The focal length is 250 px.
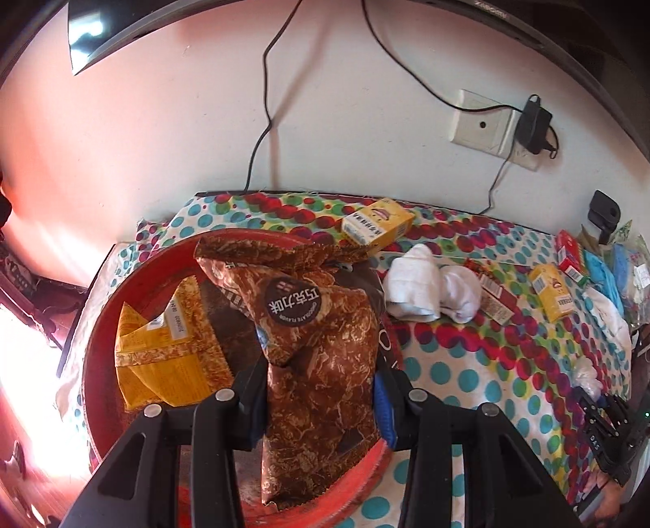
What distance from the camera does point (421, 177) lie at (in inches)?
13.45

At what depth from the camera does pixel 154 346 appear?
0.16 m

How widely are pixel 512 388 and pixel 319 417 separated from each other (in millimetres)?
247

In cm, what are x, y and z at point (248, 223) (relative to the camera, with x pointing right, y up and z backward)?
(-10.1, 8.0, -33.6)

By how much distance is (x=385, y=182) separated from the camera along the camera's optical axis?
36.0cm

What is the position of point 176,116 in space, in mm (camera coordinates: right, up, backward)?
(-225, 256, -279)

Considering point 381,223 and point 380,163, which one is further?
point 380,163

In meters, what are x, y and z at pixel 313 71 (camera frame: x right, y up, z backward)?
(-0.008, 0.263, -0.232)

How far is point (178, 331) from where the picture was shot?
17.6 centimetres

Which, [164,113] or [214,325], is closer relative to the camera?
[214,325]

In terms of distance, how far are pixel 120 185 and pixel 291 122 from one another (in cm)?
40.1

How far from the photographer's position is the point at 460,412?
0.07 meters

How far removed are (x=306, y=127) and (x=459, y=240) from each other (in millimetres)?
273

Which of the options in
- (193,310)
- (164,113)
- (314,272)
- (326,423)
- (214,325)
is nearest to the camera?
(326,423)

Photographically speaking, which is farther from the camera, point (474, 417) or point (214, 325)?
point (214, 325)

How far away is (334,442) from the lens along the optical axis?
9.1cm

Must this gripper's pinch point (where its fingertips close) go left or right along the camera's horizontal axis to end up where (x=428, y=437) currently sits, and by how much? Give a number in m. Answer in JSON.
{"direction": "right", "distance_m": 0.031}

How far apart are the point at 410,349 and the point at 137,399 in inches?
10.51

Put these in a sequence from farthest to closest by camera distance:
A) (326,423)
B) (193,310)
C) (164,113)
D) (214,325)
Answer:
1. (164,113)
2. (214,325)
3. (193,310)
4. (326,423)

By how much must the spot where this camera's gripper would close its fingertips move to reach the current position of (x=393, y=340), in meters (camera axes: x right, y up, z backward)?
(0.062, -0.016, -0.069)

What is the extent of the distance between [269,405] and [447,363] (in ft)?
0.67

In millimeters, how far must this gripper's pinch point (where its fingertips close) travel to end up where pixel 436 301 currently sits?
141

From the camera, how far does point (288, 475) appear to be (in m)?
0.08

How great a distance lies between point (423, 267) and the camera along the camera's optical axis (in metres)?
0.23

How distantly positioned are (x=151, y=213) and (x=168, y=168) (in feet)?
0.48

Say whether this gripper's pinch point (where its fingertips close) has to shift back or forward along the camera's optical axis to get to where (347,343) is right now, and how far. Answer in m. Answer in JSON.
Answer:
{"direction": "back", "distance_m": 0.032}

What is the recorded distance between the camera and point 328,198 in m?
0.37
